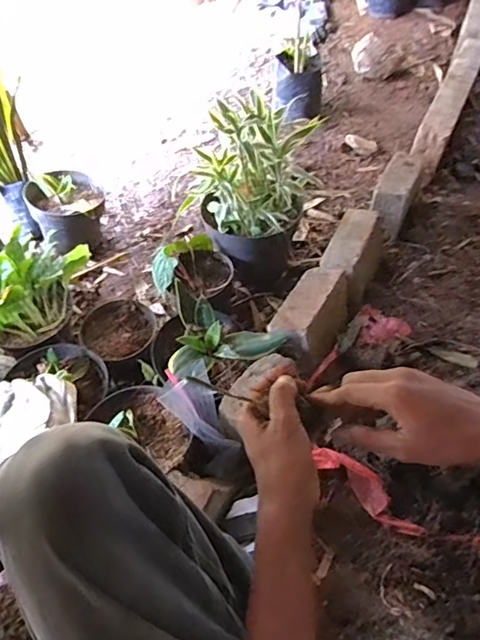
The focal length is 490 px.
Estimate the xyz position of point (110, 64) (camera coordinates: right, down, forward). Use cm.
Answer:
(-53.4, -104.8, 206.0)

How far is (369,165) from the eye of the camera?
145.0 centimetres

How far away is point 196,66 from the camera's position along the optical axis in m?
1.91

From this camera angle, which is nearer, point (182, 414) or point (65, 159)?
point (182, 414)

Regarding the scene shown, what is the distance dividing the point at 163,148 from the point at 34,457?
4.483 ft

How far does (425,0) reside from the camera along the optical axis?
2.08m

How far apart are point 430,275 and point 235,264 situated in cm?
46.5

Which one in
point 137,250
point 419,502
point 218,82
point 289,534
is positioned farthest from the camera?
point 218,82

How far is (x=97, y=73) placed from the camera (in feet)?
6.48

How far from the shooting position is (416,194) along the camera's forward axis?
1265mm

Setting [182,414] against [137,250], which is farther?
[137,250]

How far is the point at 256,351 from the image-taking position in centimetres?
86.2

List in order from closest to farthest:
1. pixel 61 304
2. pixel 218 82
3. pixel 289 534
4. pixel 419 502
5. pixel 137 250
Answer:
pixel 289 534 < pixel 419 502 < pixel 61 304 < pixel 137 250 < pixel 218 82

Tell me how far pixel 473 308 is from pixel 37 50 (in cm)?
211.1

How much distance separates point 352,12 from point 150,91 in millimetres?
1057

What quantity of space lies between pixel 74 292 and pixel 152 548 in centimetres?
87.9

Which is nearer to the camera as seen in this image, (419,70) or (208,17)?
(419,70)

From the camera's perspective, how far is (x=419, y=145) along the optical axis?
128.1 centimetres

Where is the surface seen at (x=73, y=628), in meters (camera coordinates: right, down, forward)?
(-0.110, 0.205, 0.320)

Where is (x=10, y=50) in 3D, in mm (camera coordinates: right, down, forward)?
(-1005, -1178, 2198)

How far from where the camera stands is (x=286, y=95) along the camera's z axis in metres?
1.51

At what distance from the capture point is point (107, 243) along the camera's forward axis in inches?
50.11

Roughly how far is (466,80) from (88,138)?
1.18 metres
